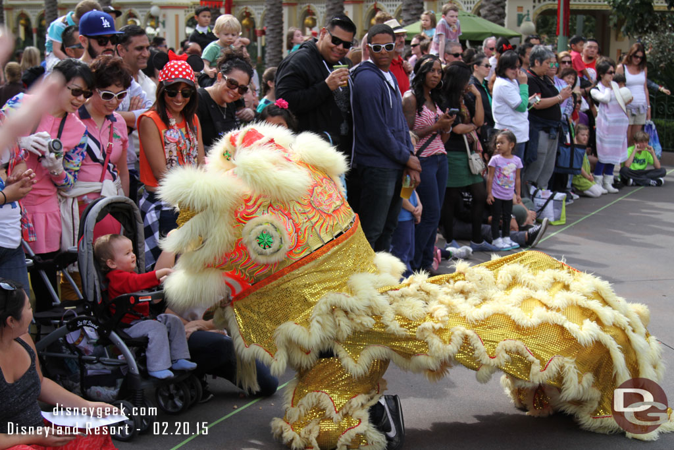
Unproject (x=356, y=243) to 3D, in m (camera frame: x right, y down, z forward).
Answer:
(0.11, 0.10, 4.12)

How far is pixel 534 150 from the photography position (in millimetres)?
9625

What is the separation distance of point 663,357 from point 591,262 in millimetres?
2796

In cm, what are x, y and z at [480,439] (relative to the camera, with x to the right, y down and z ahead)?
(77, 116, 392)

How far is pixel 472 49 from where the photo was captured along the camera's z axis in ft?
32.1

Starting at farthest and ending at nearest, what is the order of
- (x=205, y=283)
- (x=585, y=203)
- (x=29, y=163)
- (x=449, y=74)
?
1. (x=585, y=203)
2. (x=449, y=74)
3. (x=29, y=163)
4. (x=205, y=283)

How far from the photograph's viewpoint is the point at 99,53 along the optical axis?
622 centimetres

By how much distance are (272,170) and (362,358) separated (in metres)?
1.08

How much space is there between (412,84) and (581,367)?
13.5ft

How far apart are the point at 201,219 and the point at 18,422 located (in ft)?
4.13

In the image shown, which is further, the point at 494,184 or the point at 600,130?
the point at 600,130

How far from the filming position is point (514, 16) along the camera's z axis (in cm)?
2772

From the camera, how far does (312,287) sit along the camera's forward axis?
12.6ft

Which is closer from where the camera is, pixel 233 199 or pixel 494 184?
pixel 233 199

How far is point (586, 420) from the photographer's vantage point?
3896 millimetres

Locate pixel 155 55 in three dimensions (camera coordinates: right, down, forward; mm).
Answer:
(-2031, -1888, 8102)

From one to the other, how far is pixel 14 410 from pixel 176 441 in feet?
3.24

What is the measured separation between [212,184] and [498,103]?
6.02 m

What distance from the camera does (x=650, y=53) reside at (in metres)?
15.4

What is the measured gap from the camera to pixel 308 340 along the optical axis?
3676 millimetres

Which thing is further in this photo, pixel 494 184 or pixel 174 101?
pixel 494 184

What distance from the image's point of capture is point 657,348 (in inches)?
154

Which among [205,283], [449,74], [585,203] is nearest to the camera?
[205,283]
